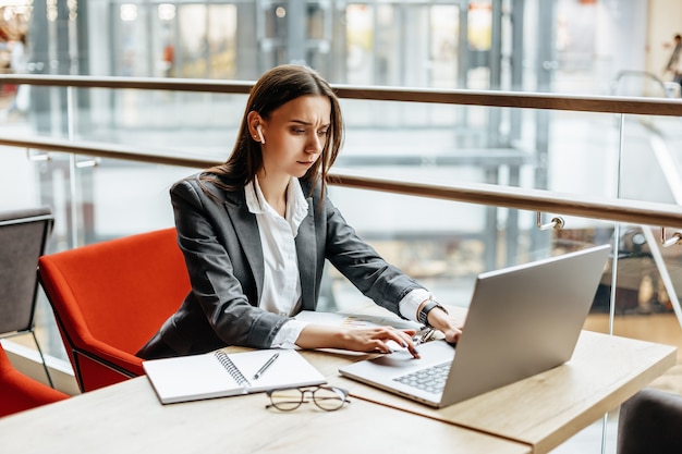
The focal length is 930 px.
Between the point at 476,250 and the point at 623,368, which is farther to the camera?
the point at 476,250

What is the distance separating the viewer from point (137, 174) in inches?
539

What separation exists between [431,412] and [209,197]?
83cm

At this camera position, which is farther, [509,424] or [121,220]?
[121,220]

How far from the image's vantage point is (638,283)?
2.67 meters

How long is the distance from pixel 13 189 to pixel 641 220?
6.39 metres

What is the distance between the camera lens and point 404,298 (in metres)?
2.13

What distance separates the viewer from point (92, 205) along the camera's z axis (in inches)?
410

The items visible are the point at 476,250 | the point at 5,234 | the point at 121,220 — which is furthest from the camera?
the point at 476,250

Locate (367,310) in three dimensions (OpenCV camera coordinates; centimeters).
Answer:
(6, 20, 225)

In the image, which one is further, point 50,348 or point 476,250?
point 476,250

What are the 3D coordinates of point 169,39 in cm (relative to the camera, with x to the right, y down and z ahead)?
(-262, -286, 1424)

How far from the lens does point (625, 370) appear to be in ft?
5.95

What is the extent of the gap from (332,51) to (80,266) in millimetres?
12719

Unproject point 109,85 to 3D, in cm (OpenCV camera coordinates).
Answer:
(-94, -58, 380)

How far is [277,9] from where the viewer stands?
1434cm

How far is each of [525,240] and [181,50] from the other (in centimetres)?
637

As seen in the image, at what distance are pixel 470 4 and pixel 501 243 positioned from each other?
394cm

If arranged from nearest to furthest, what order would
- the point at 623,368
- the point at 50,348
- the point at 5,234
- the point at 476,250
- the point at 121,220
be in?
the point at 623,368
the point at 5,234
the point at 50,348
the point at 121,220
the point at 476,250

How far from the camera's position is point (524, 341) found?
1688 mm

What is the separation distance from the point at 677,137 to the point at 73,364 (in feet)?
34.3

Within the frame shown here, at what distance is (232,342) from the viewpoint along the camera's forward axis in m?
1.96

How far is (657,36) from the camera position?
16.7 m
